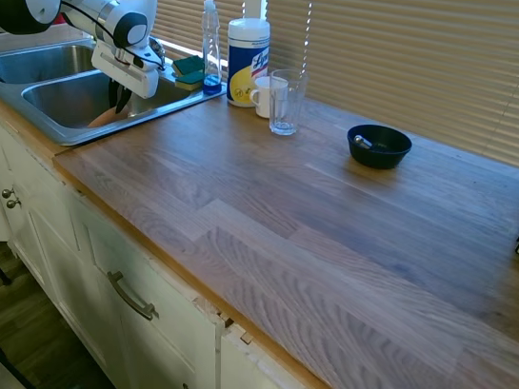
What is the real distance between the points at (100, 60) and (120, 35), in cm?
22.2
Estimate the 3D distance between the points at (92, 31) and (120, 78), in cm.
18.1
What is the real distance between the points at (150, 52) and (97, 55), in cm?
15.7
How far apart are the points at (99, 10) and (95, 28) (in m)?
0.04
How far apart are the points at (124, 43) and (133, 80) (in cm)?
15.4
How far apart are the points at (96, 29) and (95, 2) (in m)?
0.06
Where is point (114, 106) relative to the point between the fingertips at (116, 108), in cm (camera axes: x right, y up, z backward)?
-0.4, 0.7, 0.7
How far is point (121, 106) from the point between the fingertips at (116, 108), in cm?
2.8
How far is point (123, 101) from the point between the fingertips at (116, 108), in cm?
4.5
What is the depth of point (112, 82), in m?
1.02
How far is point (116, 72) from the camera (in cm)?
98.6
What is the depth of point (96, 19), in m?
0.80
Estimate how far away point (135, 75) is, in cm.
96.0
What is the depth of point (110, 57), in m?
0.98
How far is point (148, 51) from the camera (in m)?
0.95
